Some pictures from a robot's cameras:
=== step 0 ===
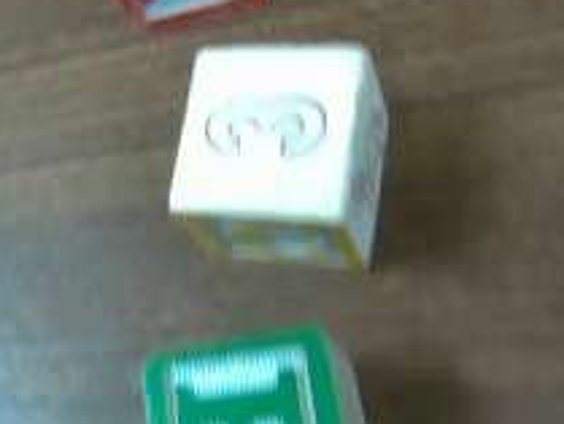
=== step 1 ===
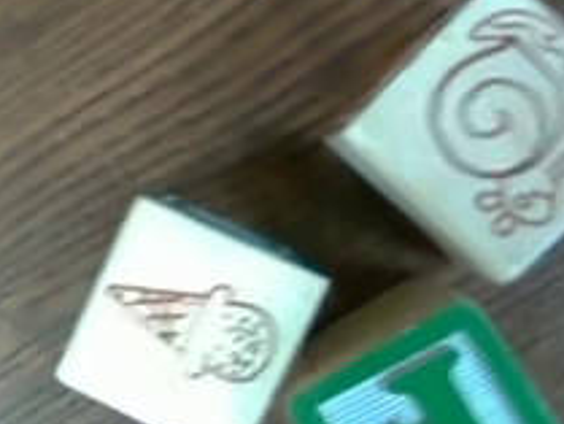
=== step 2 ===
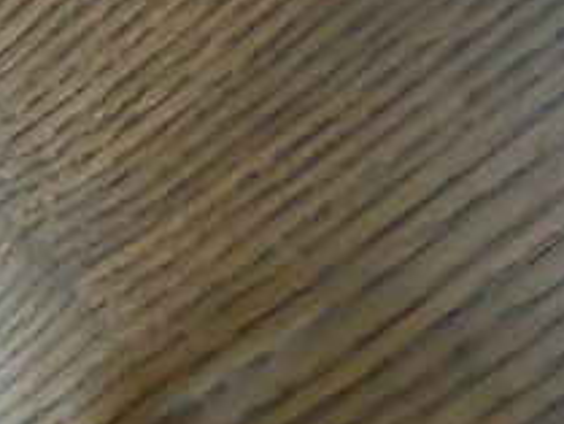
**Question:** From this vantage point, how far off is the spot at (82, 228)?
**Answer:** Approx. 3.8 inches

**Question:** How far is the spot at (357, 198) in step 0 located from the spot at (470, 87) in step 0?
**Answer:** Approx. 1.6 inches

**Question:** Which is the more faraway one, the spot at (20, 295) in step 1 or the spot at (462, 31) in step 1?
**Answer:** The spot at (20, 295) in step 1

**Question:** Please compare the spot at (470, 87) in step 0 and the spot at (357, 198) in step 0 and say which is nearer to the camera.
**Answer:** The spot at (357, 198) in step 0

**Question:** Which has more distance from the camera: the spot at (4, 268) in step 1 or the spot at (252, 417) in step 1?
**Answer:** The spot at (4, 268) in step 1

